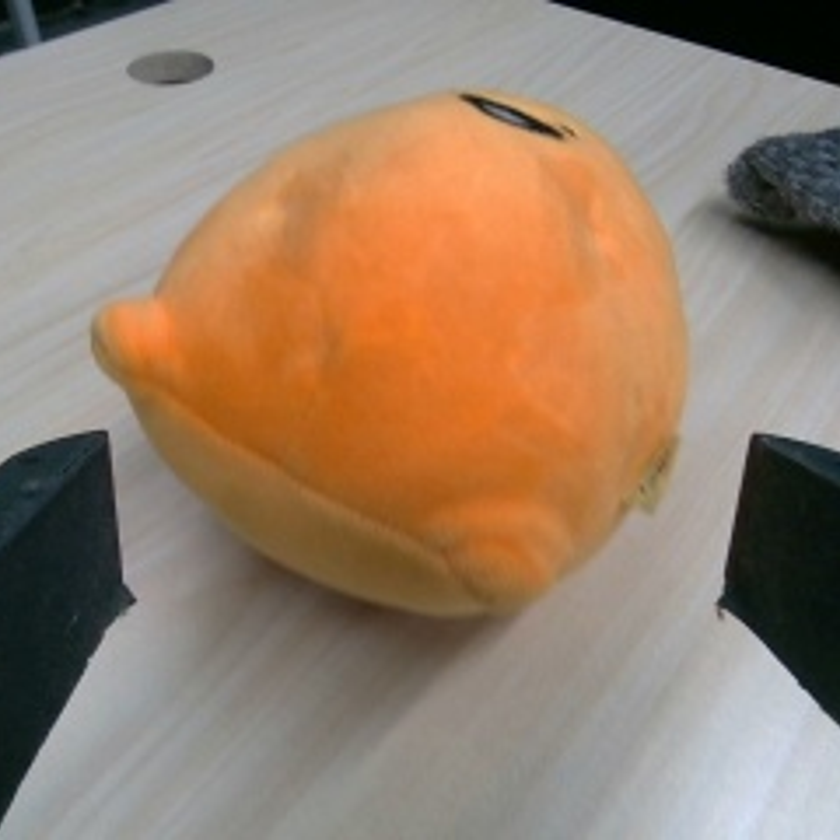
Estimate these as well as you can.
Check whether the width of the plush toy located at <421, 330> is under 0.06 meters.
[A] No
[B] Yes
[A] No
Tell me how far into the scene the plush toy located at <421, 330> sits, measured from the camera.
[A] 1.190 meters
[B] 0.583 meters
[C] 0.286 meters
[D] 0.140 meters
[D] 0.140 meters
